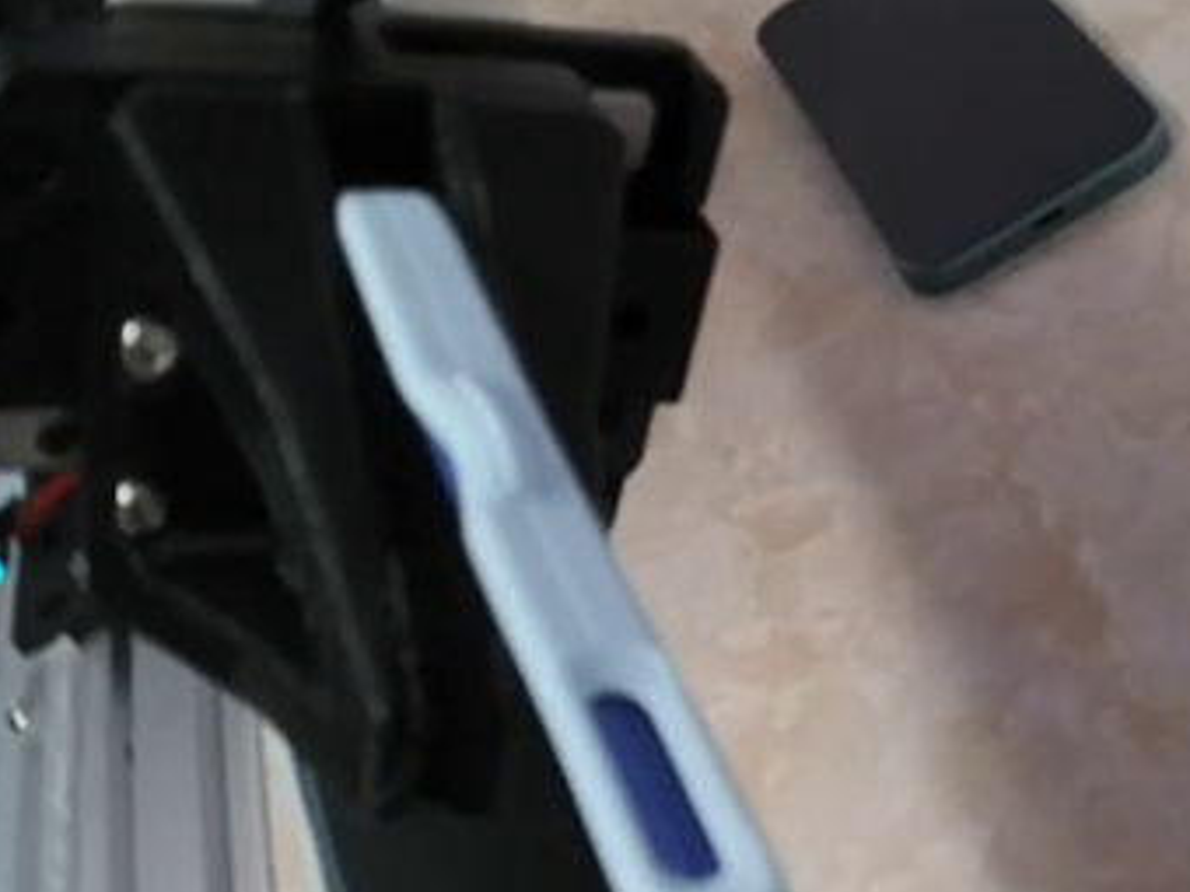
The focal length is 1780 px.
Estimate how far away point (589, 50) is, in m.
0.216
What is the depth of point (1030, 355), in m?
0.384
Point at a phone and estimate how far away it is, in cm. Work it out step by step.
Location: (967, 106)
Edge pixels: (840, 168), (1075, 22)
Size in the image = √((1075 − 840)² + (168 − 22)²) = 277 px
Actual size ≈ 7.0 cm
Depth = focal length × actual size ÷ size in the image = 1780 × 7.0 ÷ 277 = 45.0 cm
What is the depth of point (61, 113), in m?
0.176
